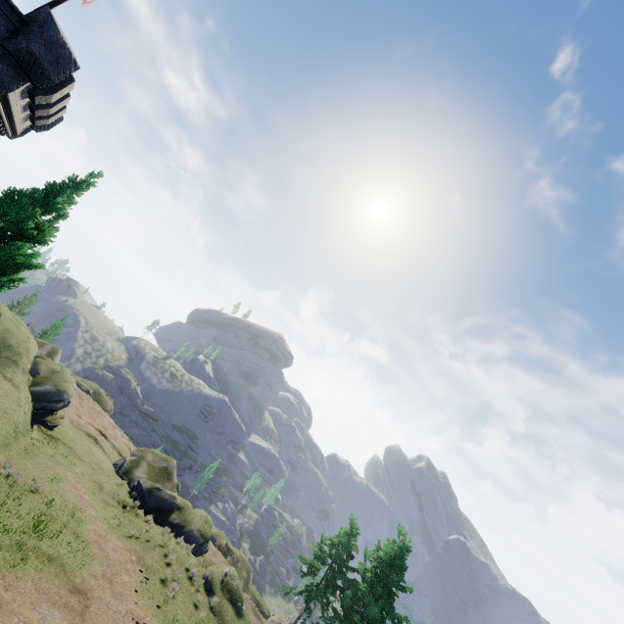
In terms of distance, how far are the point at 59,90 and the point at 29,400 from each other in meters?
35.6

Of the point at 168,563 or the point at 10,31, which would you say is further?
the point at 168,563

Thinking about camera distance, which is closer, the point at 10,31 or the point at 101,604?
the point at 10,31

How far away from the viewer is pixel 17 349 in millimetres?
40591

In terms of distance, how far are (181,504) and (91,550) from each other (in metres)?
14.5

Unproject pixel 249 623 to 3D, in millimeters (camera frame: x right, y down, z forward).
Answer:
(-5087, 25114, 25316)

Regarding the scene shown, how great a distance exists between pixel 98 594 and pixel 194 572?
9.13m

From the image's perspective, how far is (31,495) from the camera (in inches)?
901

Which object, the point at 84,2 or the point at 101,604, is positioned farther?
the point at 101,604

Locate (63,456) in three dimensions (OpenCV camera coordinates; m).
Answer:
(-26.11, 15.08, 32.80)

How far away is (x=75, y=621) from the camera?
1628 cm

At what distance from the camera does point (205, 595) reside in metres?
25.2

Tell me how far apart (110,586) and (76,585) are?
2558 millimetres

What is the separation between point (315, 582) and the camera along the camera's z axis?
26.5 meters

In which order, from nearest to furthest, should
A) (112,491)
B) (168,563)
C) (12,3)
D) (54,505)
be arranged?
(12,3) → (54,505) → (168,563) → (112,491)

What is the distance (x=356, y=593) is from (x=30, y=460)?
2923 cm

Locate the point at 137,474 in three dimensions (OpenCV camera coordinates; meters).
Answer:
(-22.80, 21.21, 40.88)

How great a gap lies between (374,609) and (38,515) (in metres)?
23.4

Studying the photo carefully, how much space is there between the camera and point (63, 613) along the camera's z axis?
16182 mm

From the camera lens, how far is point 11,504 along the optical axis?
66.5ft

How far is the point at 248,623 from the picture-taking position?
25.2 metres

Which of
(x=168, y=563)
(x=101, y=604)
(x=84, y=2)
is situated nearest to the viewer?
(x=84, y=2)
